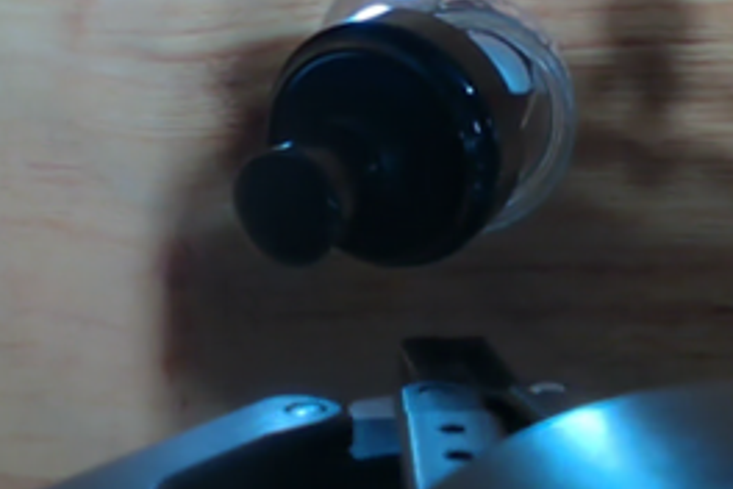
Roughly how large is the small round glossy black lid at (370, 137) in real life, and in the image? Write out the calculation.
True size ≈ 6.1 cm
Edges: (269, 135), (519, 142)
Apparent size = √((519 - 269)² + (142 - 135)²) = 250 px
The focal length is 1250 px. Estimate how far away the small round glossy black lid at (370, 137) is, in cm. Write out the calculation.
Depth = focal length × true size / apparent size = 1250 × 6.1 / 250 = 30.5 cm
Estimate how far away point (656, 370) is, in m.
0.441
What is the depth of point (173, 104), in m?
0.426
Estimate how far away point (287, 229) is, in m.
0.279
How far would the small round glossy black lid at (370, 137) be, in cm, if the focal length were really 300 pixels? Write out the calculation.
Depth = focal length × true size / apparent size = 300 × 6.1 / 250 = 7.3 cm
